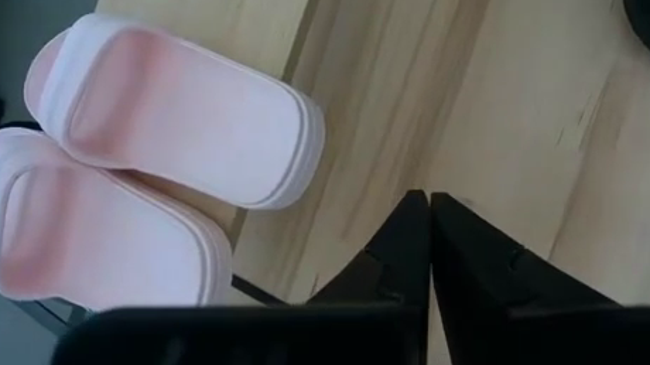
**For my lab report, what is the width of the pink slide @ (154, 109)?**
8.5 centimetres

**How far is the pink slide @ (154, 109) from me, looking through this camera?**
29.0 centimetres

